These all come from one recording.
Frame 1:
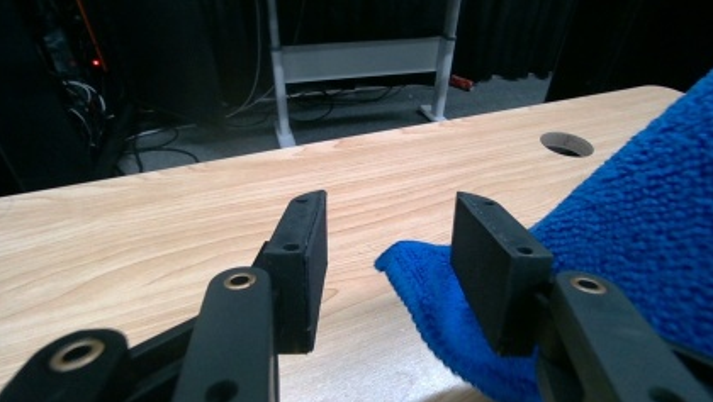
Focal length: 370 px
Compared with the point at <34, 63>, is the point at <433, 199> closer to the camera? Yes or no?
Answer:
Yes.
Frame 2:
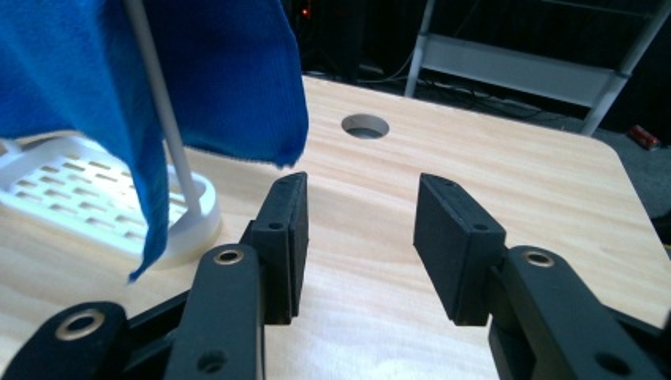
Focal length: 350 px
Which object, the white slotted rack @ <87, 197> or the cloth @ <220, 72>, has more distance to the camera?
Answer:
white slotted rack
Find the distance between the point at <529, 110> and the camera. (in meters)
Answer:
1.773
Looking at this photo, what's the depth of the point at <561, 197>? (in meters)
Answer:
0.288
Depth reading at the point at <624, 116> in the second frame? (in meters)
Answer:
1.642
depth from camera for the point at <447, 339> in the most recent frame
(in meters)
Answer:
0.189
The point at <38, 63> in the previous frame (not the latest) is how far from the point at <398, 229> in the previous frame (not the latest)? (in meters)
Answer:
1.192
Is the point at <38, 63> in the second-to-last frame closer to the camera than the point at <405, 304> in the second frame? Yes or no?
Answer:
No.
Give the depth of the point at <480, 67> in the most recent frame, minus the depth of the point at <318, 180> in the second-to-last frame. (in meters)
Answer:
1.105
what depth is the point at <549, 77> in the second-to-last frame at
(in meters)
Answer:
2.314
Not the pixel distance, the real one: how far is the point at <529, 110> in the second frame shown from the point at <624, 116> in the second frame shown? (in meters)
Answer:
0.411
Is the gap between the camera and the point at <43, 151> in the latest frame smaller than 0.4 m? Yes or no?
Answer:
Yes.
